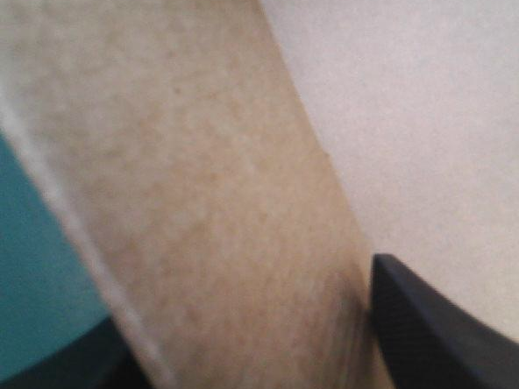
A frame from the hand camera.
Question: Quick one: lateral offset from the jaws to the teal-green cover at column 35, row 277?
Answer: Left: 9.5 centimetres

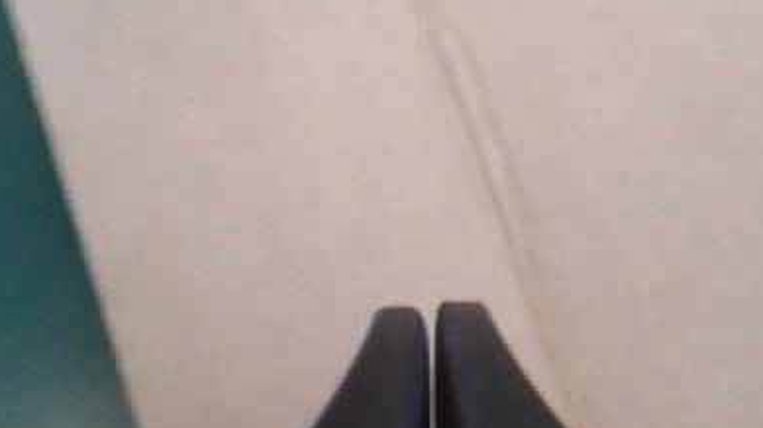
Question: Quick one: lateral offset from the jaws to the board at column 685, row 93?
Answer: Right: 7.2 centimetres

